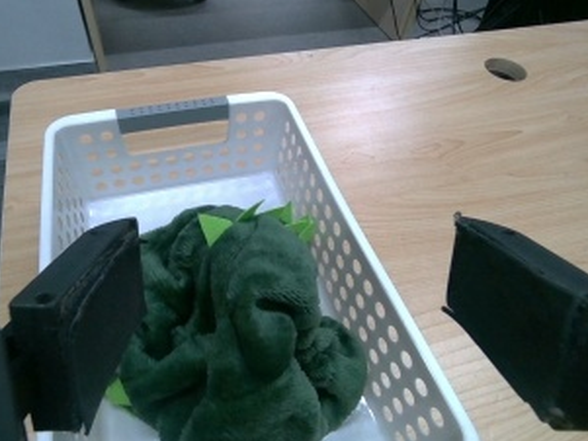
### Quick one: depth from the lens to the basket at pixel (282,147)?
It's 13.0 inches away.

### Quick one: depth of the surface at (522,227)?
It's 14.6 inches away.

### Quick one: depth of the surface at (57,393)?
It's 2.5 inches away.

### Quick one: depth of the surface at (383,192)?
It's 14.7 inches away.

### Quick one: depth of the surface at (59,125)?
It's 10.5 inches away.

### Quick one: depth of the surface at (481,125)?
It's 17.8 inches away.

